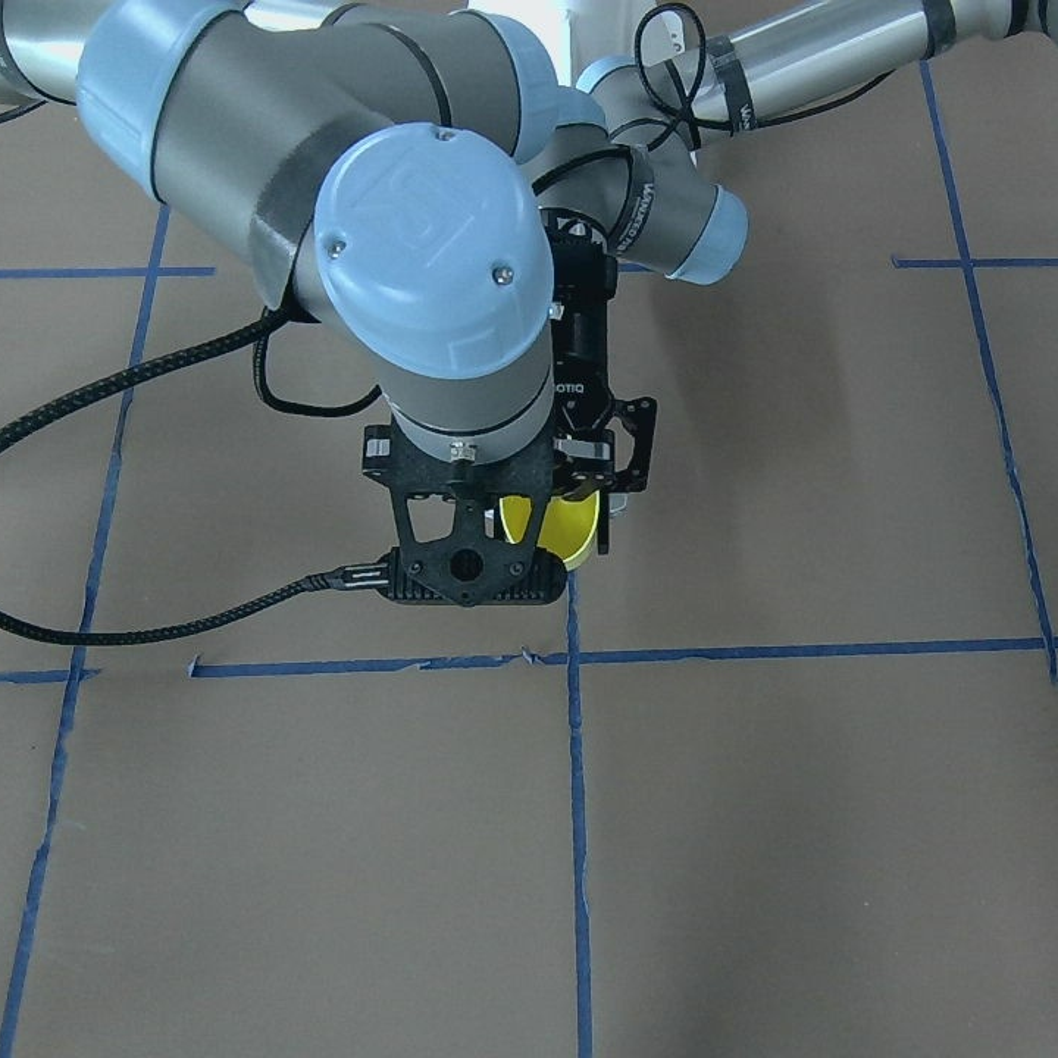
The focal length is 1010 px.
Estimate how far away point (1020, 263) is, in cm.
102.5
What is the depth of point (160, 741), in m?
0.792
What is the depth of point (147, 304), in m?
0.958
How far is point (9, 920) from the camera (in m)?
0.734
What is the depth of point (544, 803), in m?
0.786
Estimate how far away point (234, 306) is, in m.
0.962
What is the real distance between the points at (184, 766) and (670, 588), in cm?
41.0
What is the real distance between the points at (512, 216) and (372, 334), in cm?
6.2
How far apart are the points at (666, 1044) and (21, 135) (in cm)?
105.2
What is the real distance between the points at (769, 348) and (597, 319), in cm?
32.9
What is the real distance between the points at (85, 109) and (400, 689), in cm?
52.5
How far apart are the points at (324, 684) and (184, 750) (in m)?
0.114
